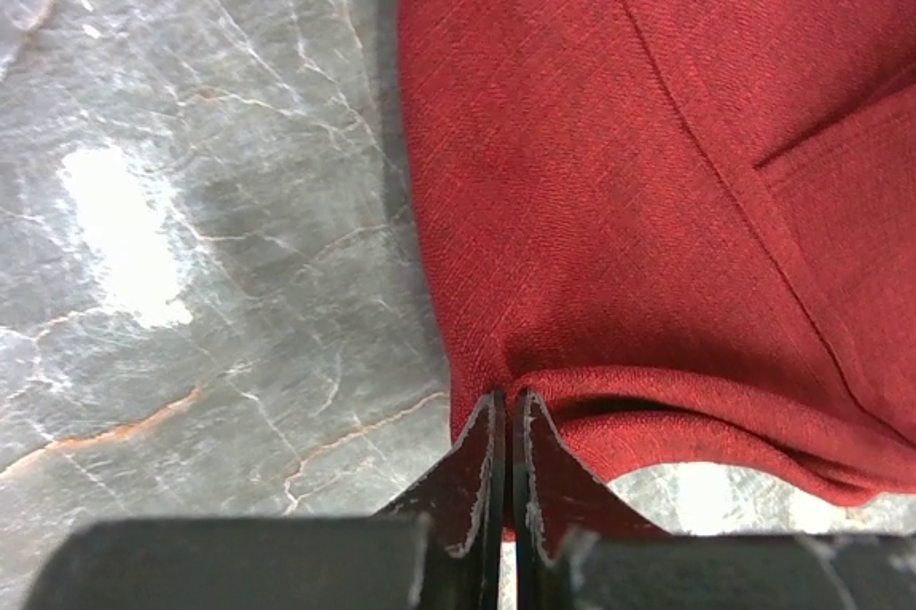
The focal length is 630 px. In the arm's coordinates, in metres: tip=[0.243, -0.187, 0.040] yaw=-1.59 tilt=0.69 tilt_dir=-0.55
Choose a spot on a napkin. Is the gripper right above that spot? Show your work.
Napkin: pixel (669, 185)
Spot straight below the gripper: (485, 381)
Gap right in the image ≈ 0.061 m
Gap up in the image ≈ 0.048 m
Image right, in the arm's axes = (cos(yaw), sin(yaw)) = (cos(-1.59), sin(-1.59)) = (-0.019, -1.000)
Image up, in the arm's axes = (-sin(yaw), cos(yaw)) = (1.000, -0.019)
Move = gap right × image right + gap up × image up = 0.061 × (-0.019, -1.000) + 0.048 × (1.000, -0.019) = (0.047, -0.062) m
Goal = tip + move = (0.243, -0.187) + (0.047, -0.062) = (0.290, -0.249) m
Distance to move = √(0.047² + (-0.062)²) = 0.078 m
Lined up (within 0.02 m)? 0.078 ≥ 0.02, so no
